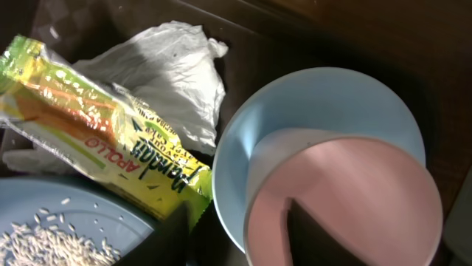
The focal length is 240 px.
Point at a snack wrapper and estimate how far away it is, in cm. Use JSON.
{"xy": [79, 115], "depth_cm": 13.2}
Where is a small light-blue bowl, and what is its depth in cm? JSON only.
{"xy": [333, 99], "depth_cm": 12.7}
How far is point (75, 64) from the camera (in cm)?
15.4
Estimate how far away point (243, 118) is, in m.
0.12
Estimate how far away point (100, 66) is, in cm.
15.6
